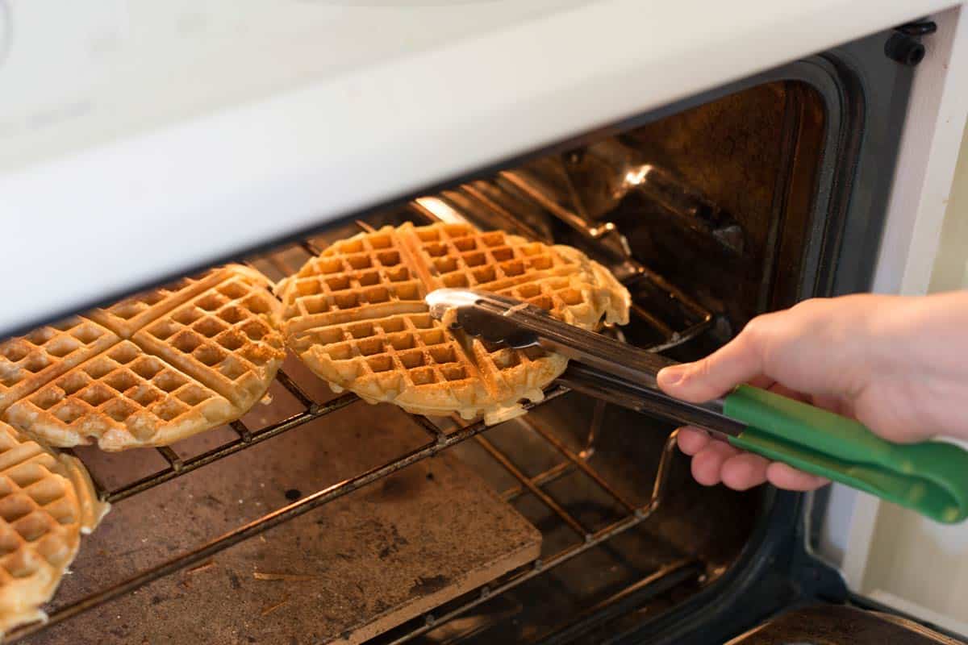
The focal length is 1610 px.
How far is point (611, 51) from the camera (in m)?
0.630
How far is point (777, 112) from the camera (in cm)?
79.5
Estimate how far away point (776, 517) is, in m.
0.897
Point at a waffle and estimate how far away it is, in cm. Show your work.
Location: (415, 347)
Edge pixels: (284, 321), (626, 310)
Apparent span = sqrt((626 - 284)**2 + (321 - 310)**2) = 342 px
Actual span ~ 18.5 cm
Distance = focal length * actual span / apparent span = 1610 * 18.5 / 342 = 87.1 cm
